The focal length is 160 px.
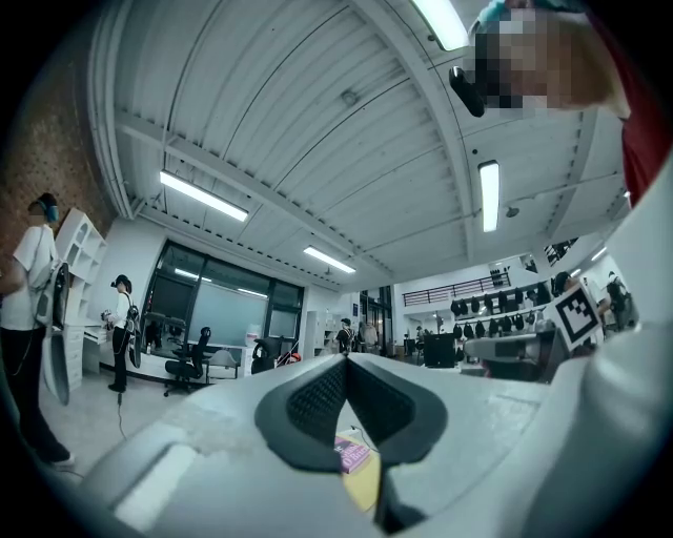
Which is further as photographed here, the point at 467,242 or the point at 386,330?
the point at 386,330

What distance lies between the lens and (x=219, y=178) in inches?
52.47

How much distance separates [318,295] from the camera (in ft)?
14.50

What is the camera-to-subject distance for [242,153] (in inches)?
50.77

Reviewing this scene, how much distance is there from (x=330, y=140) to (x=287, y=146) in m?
0.43

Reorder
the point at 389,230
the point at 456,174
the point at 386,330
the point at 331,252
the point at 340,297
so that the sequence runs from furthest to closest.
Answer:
the point at 386,330 > the point at 340,297 > the point at 331,252 > the point at 389,230 > the point at 456,174

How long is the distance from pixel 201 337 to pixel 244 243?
1969 mm

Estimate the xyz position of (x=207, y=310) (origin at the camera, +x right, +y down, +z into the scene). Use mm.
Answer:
(-2676, 761, 2595)

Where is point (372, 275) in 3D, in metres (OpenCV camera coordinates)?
(0.873, 0.083, 4.231)

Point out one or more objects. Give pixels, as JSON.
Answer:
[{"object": "table", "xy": [365, 477]}, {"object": "pink book", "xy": [354, 454]}]

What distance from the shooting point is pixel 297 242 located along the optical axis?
2918 mm

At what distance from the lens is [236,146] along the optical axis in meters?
1.20

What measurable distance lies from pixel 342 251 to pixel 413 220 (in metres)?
1.49

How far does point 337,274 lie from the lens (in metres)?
4.30

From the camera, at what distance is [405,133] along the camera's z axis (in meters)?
1.10

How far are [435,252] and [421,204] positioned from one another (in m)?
1.50

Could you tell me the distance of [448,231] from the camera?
91.19 inches

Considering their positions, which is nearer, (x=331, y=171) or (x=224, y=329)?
(x=331, y=171)
